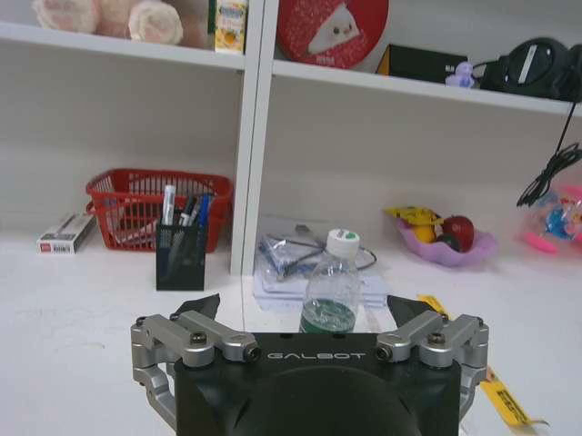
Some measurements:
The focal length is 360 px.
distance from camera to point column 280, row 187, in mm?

approximately 821 mm

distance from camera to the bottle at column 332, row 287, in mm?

approximately 356 mm

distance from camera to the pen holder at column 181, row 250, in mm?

approximately 524 mm

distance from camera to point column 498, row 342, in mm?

approximately 522 mm

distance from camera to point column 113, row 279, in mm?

approximately 558 mm

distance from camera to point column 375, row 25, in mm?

approximately 651 mm

